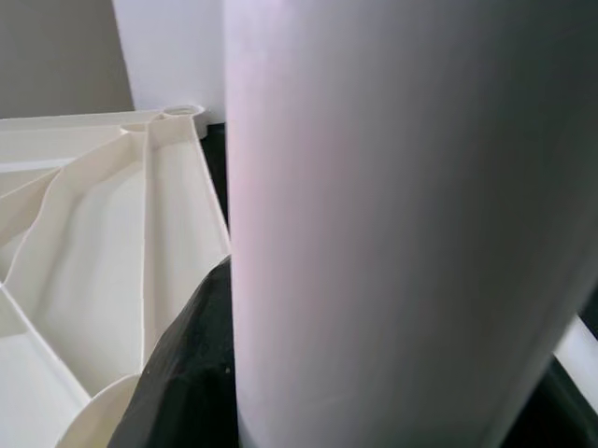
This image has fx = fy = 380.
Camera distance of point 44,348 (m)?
0.188 m
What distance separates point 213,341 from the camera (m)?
0.063 m
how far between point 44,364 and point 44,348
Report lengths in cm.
1.2 cm
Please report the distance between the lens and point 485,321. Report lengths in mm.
54 mm
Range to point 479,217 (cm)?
4.6 cm
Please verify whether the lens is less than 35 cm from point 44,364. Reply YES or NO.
YES
